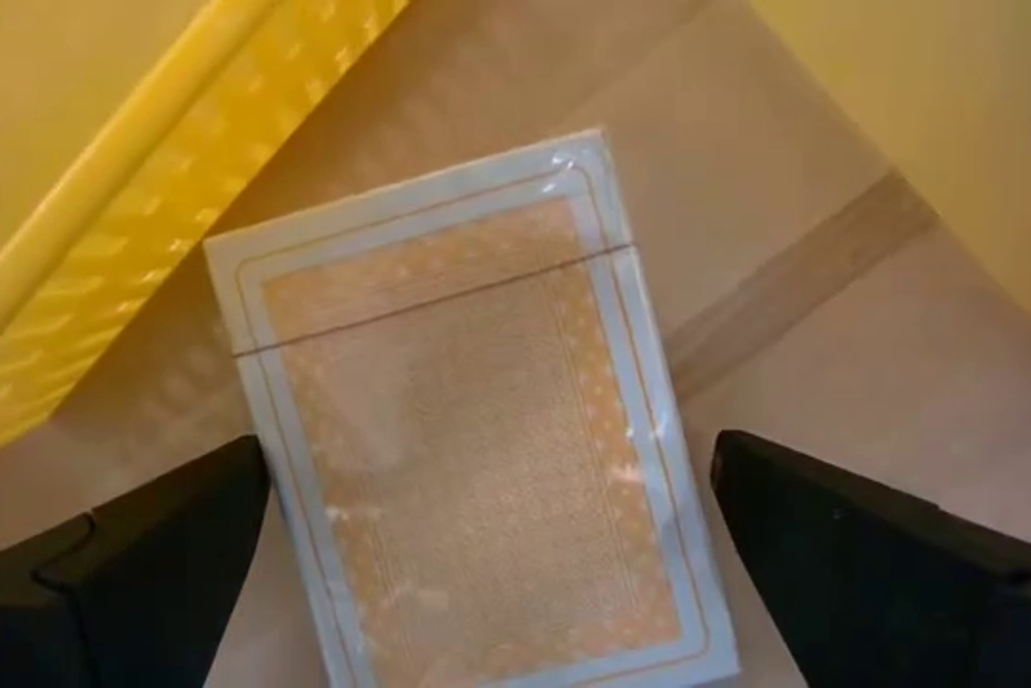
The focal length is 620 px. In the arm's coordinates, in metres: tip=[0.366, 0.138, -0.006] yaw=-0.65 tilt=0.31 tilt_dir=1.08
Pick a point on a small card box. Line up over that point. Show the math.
Small card box: at (461, 421)
Where the gripper would land: (493, 458)
Offset right in the picture: about -0.005 m
Offset up in the picture: about 0.009 m
Picture right, in the arm's axes = (cos(yaw), sin(yaw)) = (cos(-0.65), sin(-0.65)) = (0.796, -0.605)
Picture up, in the arm's axes = (-sin(yaw), cos(yaw)) = (0.605, 0.796)
Move = offset right * picture right + offset up * picture up = -0.005 * (0.796, -0.605) + 0.009 * (0.605, 0.796) = (0.001, 0.010) m
Target = tip + move = (0.366, 0.138) + (0.001, 0.010) = (0.367, 0.148) m
Distance to move = sqrt(0.001^2 + 0.010^2) = 0.010 m
Lined up before moving (within 0.02 m)? 0.010 < 0.02, so yes
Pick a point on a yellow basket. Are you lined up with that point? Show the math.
Yellow basket: at (48, 211)
Where the gripper would land: (493, 458)
Offset right in the picture: about -0.045 m
Offset up in the picture: about 0.036 m
Picture right, in the arm's axes = (cos(yaw), sin(yaw)) = (cos(-0.65), sin(-0.65)) = (0.796, -0.605)
Picture up, in the arm's axes = (-sin(yaw), cos(yaw)) = (0.605, 0.796)
Move = offset right * picture right + offset up * picture up = -0.045 * (0.796, -0.605) + 0.036 * (0.605, 0.796) = (-0.014, 0.056) m
Target = tip + move = (0.366, 0.138) + (-0.014, 0.056) = (0.352, 0.194) m
Distance to move = sqrt((-0.014)^2 + 0.056^2) = 0.058 m
Lined up (within 0.02 m)? 0.058 >= 0.02, so no
